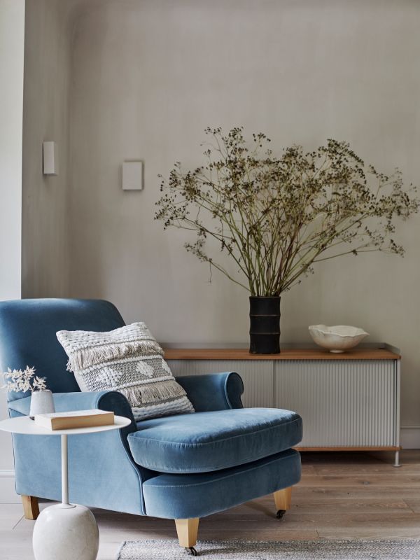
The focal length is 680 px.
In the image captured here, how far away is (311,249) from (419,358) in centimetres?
94

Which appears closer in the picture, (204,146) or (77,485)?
(77,485)

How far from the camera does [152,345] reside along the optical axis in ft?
9.92

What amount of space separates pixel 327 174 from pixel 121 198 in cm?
124

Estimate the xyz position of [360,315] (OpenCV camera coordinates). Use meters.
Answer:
(0.90, 0.21, 4.11)

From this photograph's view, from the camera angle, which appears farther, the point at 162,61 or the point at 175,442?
the point at 162,61

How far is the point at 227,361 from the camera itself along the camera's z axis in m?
3.63

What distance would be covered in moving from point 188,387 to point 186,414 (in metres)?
0.21

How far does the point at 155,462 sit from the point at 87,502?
0.40 metres

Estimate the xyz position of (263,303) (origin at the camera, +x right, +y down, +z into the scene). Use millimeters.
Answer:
(290, 127, 3699)

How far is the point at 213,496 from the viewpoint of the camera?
241 cm

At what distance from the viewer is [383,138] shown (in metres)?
4.11

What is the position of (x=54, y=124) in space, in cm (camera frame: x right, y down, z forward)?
(-86, -86, 379)

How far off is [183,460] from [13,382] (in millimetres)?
868

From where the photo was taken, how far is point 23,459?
9.07 ft

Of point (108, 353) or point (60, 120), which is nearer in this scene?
point (108, 353)

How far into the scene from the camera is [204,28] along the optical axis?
412cm

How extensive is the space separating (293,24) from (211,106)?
0.70 metres

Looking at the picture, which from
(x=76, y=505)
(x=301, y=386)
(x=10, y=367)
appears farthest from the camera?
(x=301, y=386)

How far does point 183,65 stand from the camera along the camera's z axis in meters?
4.12

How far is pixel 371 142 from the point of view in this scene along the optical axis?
4102 millimetres

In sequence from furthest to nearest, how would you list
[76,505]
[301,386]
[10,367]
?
[301,386]
[10,367]
[76,505]

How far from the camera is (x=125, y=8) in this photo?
412 centimetres
